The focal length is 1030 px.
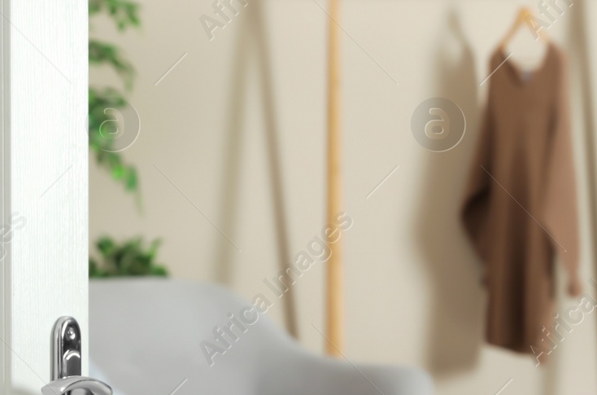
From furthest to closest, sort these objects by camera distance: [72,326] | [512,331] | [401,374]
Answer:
[512,331]
[401,374]
[72,326]

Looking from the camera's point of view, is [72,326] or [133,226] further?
[133,226]

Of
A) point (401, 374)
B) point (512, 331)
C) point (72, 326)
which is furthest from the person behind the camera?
point (512, 331)

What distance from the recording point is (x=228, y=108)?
3254 millimetres

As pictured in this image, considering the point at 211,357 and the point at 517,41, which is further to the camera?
the point at 517,41

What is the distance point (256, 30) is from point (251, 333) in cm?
104

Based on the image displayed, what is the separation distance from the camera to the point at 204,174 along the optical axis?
3238mm

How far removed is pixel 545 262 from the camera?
296cm

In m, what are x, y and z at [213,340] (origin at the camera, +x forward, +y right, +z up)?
(2.66, -0.22, -0.37)

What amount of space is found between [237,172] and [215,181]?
0.25ft

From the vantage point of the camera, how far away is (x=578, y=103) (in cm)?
324

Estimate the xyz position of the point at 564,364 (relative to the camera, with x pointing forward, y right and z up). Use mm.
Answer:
(3177, 828, -519)

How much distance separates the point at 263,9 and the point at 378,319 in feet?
3.38

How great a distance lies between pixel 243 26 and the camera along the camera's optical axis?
10.7ft

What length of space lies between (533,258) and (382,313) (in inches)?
20.4

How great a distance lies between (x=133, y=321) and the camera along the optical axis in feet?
8.46

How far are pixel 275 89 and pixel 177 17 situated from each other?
38cm

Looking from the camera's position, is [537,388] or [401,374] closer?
[401,374]

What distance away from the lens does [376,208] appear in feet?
10.6

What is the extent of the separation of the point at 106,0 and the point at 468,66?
112 centimetres

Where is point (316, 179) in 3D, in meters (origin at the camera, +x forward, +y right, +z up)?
(3.24, 0.06, 0.05)

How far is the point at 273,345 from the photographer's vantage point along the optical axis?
2678 millimetres

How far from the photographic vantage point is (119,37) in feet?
10.7
